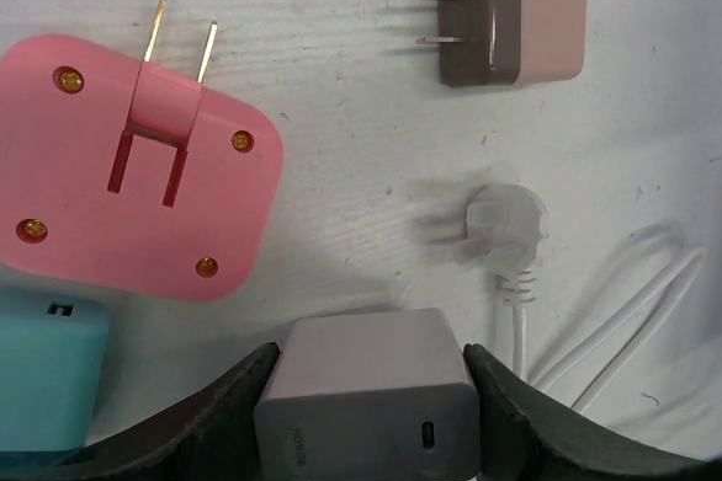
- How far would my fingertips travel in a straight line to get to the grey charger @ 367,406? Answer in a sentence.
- The grey charger @ 367,406 is located 0.035m from the end effector's fingertips.
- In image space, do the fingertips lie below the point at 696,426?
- No.
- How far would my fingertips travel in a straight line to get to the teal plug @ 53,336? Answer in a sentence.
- The teal plug @ 53,336 is located 0.083m from the end effector's fingertips.
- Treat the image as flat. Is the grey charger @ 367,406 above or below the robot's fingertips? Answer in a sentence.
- In the image, the grey charger @ 367,406 is below the robot's fingertips.
